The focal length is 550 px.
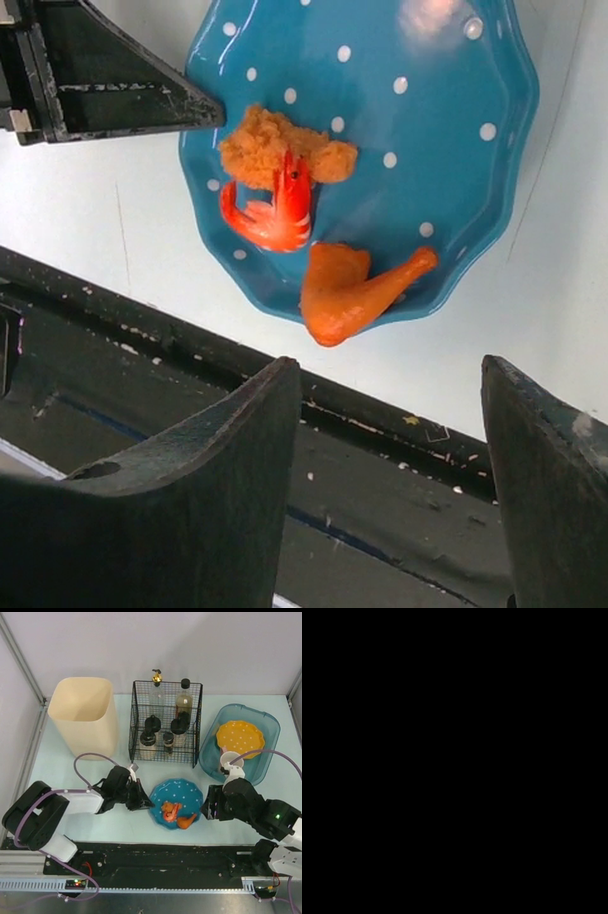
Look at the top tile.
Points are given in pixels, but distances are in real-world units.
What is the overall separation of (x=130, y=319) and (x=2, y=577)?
1.196 ft

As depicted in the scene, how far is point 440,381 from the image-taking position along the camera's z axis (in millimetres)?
281

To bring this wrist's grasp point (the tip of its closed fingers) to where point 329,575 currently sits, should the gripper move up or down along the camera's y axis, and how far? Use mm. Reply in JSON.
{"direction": "down", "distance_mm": 147}

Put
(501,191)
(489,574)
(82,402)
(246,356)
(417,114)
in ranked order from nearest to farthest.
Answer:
1. (501,191)
2. (417,114)
3. (489,574)
4. (246,356)
5. (82,402)

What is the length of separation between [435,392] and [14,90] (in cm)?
24.3

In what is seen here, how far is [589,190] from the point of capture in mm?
230

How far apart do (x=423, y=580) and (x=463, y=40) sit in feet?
0.93

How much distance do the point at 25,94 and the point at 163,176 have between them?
0.319ft

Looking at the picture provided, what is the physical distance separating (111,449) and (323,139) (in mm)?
270

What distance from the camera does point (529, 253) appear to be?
247mm

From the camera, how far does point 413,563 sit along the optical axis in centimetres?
29.9

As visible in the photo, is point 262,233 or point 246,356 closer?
point 262,233

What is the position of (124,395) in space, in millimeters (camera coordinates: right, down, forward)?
(-121, 63, 399)

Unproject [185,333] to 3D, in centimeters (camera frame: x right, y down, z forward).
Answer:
(-7.5, 1.9, 37.3)

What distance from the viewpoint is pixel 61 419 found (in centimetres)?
43.3

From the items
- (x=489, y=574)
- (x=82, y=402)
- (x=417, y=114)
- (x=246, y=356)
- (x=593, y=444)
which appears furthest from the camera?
(x=82, y=402)

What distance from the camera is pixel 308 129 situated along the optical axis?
280 mm

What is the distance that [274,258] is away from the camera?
12.36 inches

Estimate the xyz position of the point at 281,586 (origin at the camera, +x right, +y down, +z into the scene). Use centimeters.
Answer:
(-1.3, 17.9, 35.0)

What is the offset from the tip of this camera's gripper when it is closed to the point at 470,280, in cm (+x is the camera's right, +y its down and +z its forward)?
(6.0, -3.0, 11.7)

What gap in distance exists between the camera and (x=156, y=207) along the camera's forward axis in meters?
0.36

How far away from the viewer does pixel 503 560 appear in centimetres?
27.2

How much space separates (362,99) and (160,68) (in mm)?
106

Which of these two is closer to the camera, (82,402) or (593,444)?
(593,444)

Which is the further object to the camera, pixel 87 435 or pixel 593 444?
pixel 87 435

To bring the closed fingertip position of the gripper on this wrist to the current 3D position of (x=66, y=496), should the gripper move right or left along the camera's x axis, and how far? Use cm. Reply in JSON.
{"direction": "left", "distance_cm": 4.2}

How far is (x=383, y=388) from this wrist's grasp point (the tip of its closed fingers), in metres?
0.15
